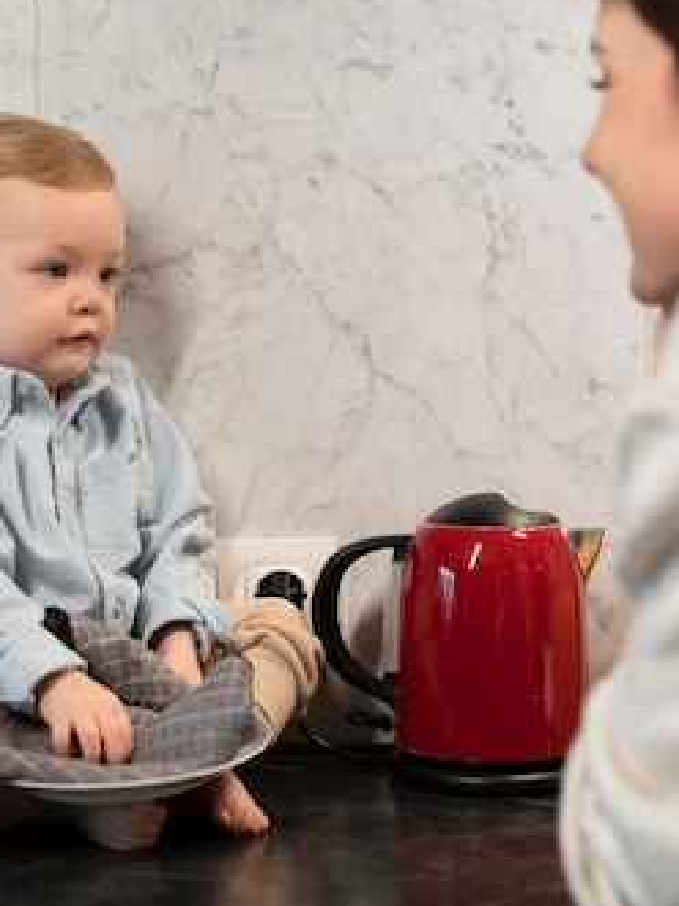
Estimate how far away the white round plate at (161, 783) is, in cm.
135.4
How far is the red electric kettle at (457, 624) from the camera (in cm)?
155.6
